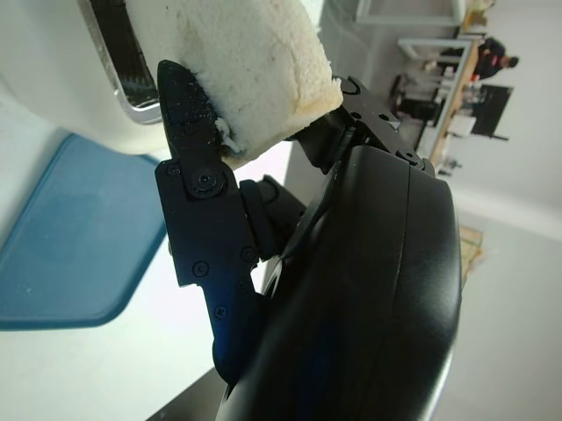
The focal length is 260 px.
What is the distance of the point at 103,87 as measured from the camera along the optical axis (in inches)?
5.27

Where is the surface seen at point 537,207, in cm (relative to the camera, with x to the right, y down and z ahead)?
(259.2, 0.2, 253.8)

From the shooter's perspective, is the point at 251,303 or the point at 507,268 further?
the point at 507,268

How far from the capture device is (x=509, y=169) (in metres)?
2.656

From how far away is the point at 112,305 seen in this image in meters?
0.371

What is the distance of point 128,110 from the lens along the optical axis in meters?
0.146

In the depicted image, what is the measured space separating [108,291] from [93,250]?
0.071 m

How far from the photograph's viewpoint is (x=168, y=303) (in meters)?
0.451

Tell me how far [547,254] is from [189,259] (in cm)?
362.2

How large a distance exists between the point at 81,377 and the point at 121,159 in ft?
1.043

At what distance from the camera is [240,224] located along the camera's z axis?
0.075 m

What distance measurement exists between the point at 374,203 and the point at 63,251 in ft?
1.156

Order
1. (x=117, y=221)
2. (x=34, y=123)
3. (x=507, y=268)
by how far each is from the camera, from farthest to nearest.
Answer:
(x=507, y=268), (x=117, y=221), (x=34, y=123)

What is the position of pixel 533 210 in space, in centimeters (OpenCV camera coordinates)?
(256.6, 2.8, 255.9)

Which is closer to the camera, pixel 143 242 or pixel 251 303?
pixel 251 303

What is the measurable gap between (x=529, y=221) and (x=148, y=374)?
3.469 metres

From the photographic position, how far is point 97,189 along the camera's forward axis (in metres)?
0.302

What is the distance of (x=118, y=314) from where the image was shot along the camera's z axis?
377 mm

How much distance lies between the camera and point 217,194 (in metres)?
0.076

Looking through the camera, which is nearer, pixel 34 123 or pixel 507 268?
pixel 34 123

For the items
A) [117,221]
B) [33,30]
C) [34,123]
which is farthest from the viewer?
[117,221]

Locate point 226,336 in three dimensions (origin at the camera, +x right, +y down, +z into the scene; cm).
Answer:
(-1.2, 3.3, 6.7)

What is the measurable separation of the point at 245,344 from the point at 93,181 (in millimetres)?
307
